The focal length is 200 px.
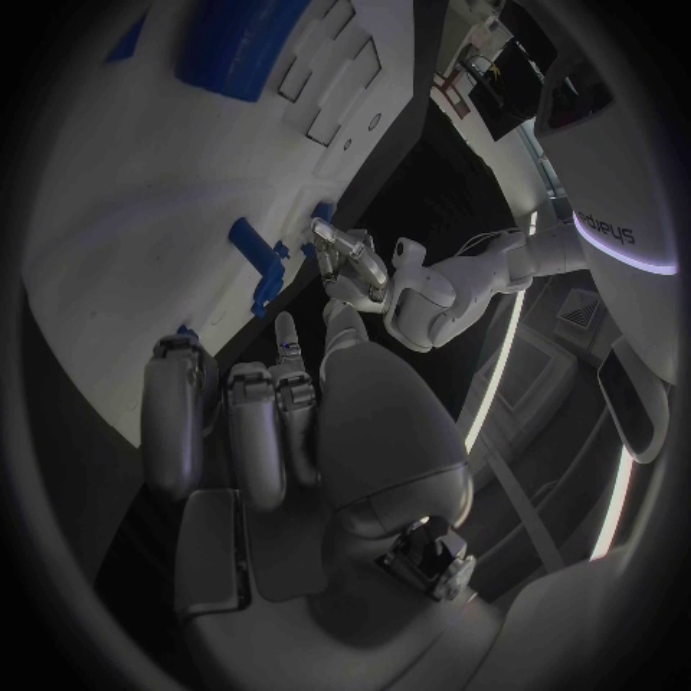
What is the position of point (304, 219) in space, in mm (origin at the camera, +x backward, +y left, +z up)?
(-239, 49, 136)

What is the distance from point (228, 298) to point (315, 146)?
154mm

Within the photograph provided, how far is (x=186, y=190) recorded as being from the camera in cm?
7.0

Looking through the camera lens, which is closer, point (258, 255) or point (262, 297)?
point (258, 255)

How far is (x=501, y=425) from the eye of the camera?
1.839 metres

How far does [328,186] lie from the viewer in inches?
8.99

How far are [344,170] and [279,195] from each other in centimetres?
12.3

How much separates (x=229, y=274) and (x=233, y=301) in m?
0.070

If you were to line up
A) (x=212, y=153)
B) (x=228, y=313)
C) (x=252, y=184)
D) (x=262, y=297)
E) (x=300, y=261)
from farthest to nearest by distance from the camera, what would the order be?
(x=300, y=261) > (x=262, y=297) > (x=228, y=313) > (x=252, y=184) > (x=212, y=153)

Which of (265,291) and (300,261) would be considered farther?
(300,261)

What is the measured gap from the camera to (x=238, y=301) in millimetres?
226

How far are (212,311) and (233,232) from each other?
79 millimetres

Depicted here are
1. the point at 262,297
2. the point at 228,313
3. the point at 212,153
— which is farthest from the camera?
the point at 262,297

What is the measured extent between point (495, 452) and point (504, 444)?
0.139m

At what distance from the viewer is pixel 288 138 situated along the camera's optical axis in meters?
0.112

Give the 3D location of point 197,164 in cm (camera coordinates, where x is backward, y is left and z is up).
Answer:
(-6.7, 7.4, 7.5)

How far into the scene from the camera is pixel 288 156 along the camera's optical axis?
12.7 centimetres

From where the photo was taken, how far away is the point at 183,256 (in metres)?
0.084

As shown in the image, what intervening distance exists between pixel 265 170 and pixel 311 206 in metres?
0.116

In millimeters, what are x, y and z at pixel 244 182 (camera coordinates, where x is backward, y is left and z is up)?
(-104, 66, 89)

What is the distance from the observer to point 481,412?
1634 mm

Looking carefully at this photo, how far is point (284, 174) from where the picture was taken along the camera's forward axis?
0.463 feet

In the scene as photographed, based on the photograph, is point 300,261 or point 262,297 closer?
point 262,297
